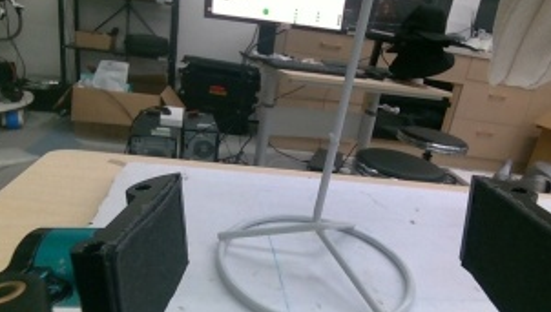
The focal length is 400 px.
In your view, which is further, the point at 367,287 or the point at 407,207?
the point at 407,207

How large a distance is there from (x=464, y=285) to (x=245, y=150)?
7.866 feet

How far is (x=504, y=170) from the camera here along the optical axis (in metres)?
2.658

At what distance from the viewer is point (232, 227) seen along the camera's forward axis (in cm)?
30.9

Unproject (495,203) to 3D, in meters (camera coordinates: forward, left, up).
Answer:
(0.090, -0.051, -0.011)

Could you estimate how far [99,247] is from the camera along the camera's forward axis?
0.065 metres

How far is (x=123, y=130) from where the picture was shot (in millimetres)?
2491

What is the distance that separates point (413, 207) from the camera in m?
0.408

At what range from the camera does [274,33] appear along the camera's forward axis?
1840 millimetres

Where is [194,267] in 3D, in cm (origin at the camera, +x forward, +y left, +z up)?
(25.6, 5.3, -7.3)

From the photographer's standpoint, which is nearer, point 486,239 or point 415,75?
point 486,239

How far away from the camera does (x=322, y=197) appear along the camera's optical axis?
0.273m

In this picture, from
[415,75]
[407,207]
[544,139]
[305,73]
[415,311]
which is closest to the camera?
[415,311]

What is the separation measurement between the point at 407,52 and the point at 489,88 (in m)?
1.545

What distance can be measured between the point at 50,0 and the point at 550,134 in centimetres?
363.8

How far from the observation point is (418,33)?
164.8 cm

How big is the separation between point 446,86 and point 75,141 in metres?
2.499

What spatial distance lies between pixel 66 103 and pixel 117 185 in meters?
2.758

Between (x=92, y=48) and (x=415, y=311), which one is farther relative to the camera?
(x=92, y=48)

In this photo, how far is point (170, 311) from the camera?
0.215 m

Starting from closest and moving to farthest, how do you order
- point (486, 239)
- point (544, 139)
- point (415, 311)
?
1. point (486, 239)
2. point (415, 311)
3. point (544, 139)

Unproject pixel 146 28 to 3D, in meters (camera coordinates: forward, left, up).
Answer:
(3.113, 0.981, 0.971)

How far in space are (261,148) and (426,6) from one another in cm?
95.9
